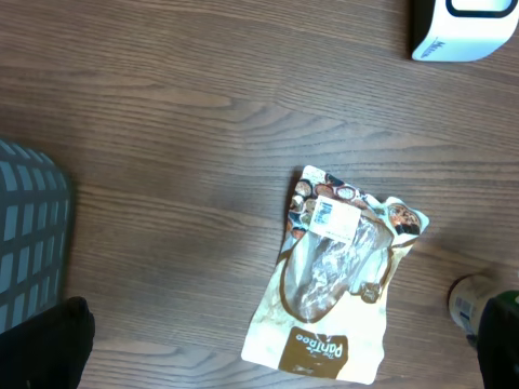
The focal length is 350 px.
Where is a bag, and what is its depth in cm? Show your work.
Pixel: (317, 327)
Endpoints: (278, 263), (386, 299)
Size in the image = sqrt((386 - 278)**2 + (299 - 263)**2) = 114 px
True size ~ 13.0 cm
Depth = focal length * true size / size in the image = 350 * 13.0 / 114 = 39.9 cm
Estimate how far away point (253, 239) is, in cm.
39.4
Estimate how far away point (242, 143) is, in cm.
38.9
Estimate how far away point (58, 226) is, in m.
0.329
